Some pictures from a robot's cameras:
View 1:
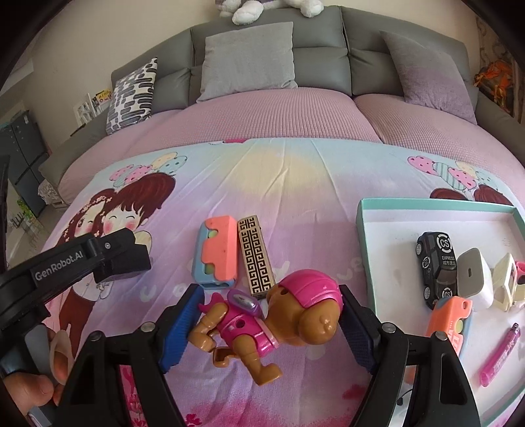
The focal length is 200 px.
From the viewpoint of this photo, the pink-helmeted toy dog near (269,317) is 88 mm away.
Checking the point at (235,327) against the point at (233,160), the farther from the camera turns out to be the point at (233,160).
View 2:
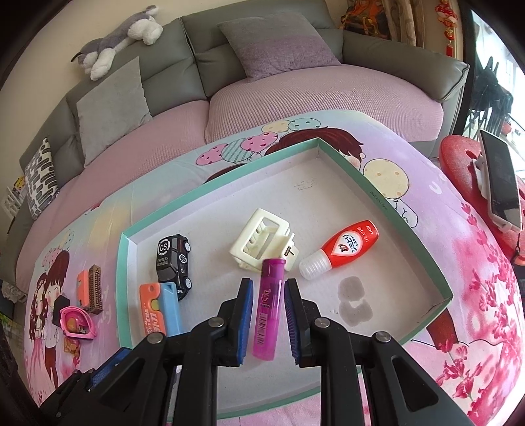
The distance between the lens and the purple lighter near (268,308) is 137 mm.
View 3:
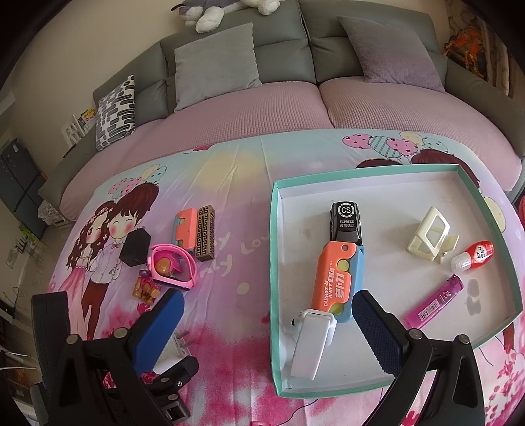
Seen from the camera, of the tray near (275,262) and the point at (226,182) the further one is the point at (226,182).
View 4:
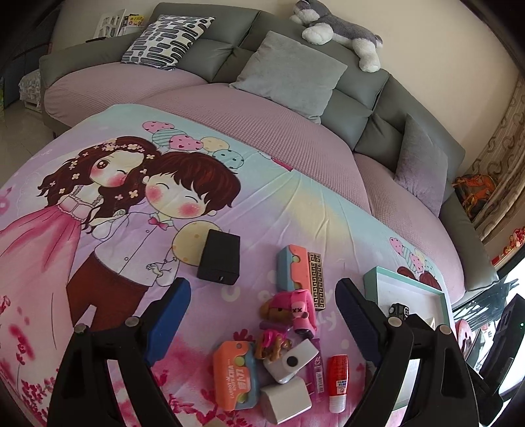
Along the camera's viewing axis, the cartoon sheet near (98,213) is 188 mm out.
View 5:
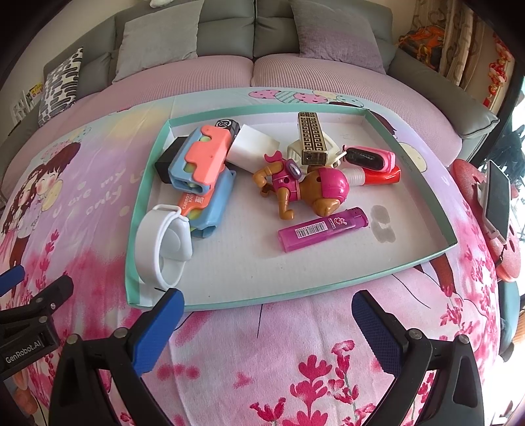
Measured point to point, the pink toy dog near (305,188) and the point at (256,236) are 56 mm apart.
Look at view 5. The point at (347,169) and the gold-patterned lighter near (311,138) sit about 55 mm from each other.
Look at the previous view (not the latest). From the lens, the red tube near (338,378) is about 166 mm away.
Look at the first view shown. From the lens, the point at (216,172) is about 277 mm away.
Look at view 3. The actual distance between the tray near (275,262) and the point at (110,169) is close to 843 mm.
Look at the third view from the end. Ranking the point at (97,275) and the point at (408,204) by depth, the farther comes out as the point at (97,275).
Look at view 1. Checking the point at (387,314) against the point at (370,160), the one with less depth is the point at (387,314).
